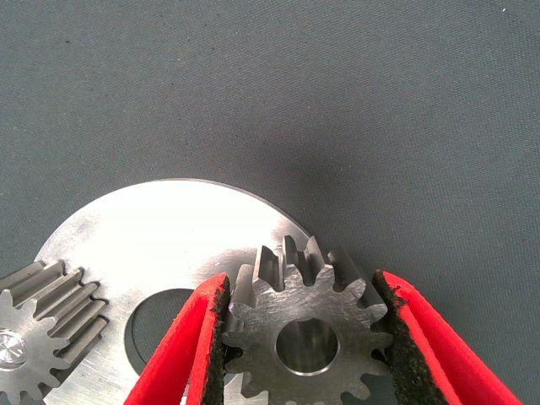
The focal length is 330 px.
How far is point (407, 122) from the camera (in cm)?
12.7
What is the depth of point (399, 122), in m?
0.13
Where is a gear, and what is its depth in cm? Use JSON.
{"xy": [305, 310], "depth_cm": 7.6}
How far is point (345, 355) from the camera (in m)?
0.08
